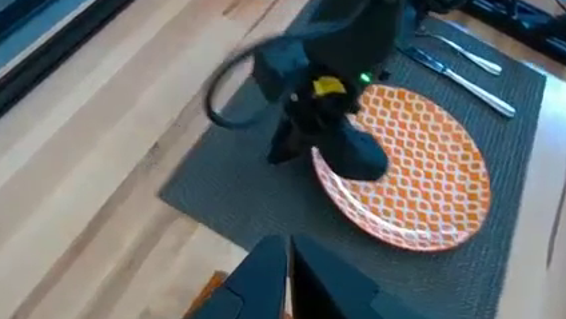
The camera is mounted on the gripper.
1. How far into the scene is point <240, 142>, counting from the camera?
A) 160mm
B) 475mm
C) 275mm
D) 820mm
B) 475mm
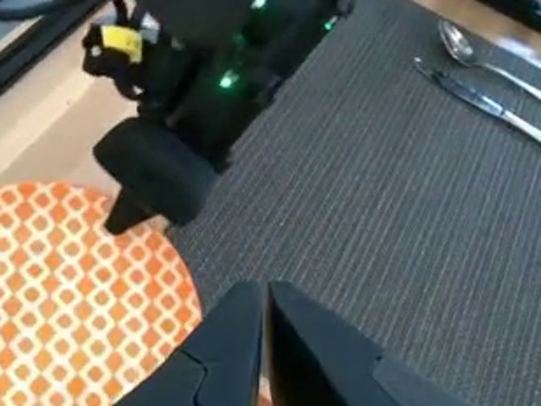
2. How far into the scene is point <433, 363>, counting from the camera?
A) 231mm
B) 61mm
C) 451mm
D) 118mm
C) 451mm
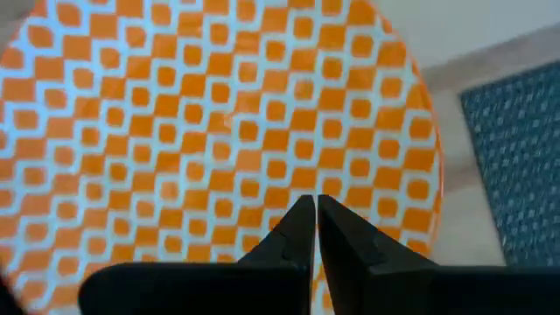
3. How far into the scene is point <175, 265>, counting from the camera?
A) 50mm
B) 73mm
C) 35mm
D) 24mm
C) 35mm
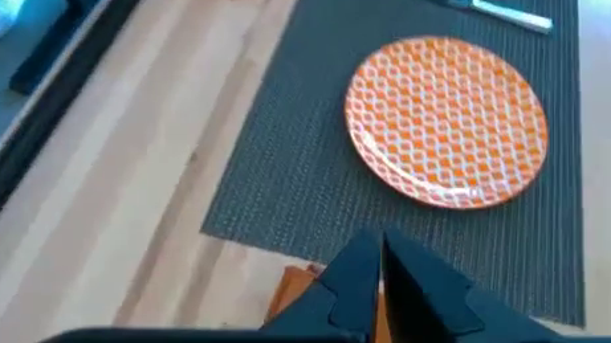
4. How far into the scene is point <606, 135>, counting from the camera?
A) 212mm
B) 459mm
B) 459mm
